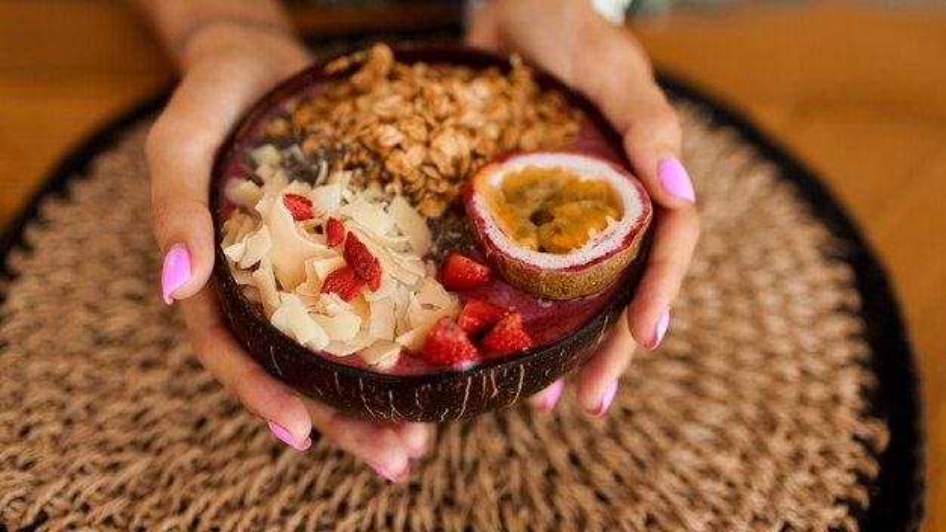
**Depth to the coconut flake at 289,247, please. [cm] Answer in a sentence.**
I'd say 42.0 cm.

**From this photo, how wide is the smoothie bowl at 423,231 in cm? Answer in a sentence.**
My estimate is 13.5 cm.

**Does a 5 cm opening suffice to grasp the coconut shell bowl at 449,231 across its width?**
no

**Before I do anything, I need to know how wide the passion fruit half is. [cm] Tell me briefly.**
Probably around 5.7 cm.

